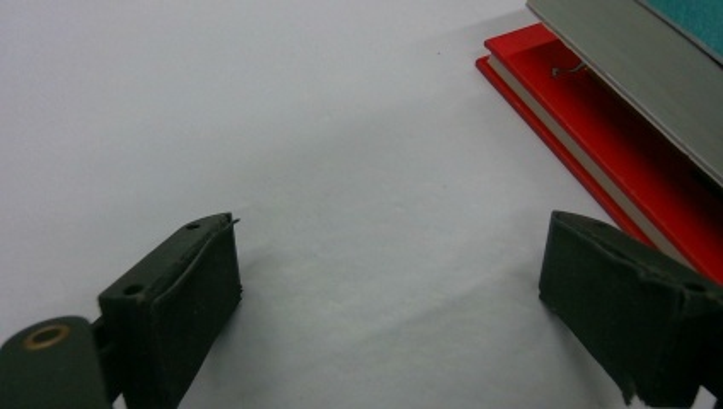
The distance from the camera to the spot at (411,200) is 11.4 cm.
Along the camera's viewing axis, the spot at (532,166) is 11.9 cm out.
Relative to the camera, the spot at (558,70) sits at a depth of 12.4 cm.
